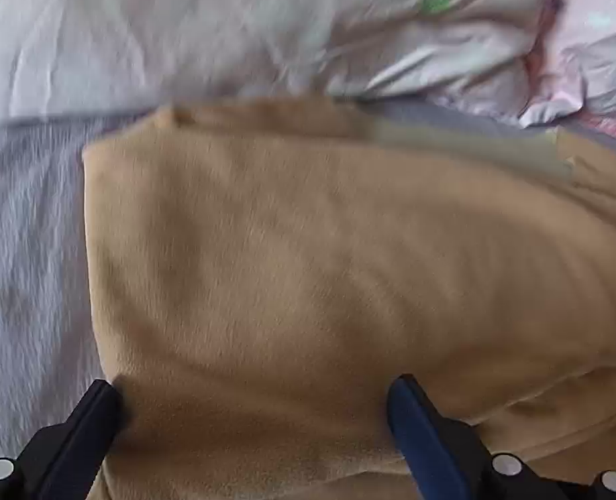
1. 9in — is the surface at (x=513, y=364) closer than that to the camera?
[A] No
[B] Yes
B
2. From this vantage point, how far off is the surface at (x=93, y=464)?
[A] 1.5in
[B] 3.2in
B
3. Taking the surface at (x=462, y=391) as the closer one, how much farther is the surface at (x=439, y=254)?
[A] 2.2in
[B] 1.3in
B
